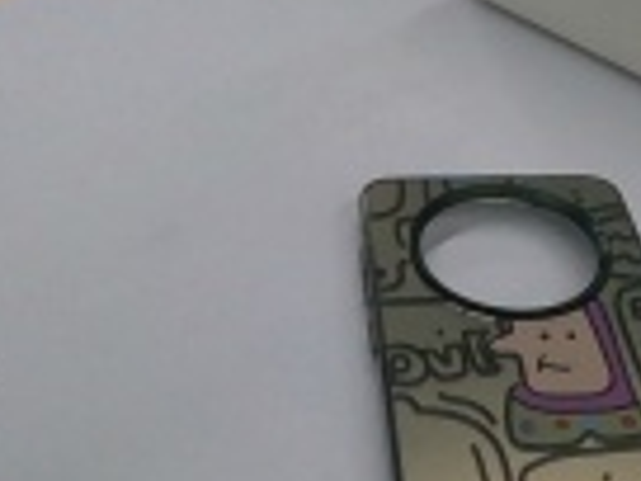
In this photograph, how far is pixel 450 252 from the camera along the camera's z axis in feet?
0.983

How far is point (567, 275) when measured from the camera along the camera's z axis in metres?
0.292

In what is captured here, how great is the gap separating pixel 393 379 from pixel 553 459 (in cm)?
4.3

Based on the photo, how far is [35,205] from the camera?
315 millimetres

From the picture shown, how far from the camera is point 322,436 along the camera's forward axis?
0.807ft

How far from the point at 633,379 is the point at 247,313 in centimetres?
10.3

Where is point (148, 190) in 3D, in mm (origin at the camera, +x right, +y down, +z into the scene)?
(-52, -15, 321)

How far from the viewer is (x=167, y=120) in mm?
349

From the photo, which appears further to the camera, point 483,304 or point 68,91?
point 68,91

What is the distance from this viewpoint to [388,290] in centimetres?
27.1

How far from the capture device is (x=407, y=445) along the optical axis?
0.231 m

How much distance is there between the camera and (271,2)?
41.4cm

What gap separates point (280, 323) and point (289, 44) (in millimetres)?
147

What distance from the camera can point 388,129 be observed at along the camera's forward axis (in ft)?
1.140

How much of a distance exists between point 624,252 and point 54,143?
0.601 ft

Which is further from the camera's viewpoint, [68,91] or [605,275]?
[68,91]

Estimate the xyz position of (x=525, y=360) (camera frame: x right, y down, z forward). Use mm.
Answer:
(51, 30, 250)

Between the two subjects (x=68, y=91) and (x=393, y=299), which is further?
(x=68, y=91)

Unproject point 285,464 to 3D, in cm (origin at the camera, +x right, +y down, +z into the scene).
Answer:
(-0.8, 5.3, 23.9)

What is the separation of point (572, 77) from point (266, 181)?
126mm

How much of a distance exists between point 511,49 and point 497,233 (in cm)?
10.9
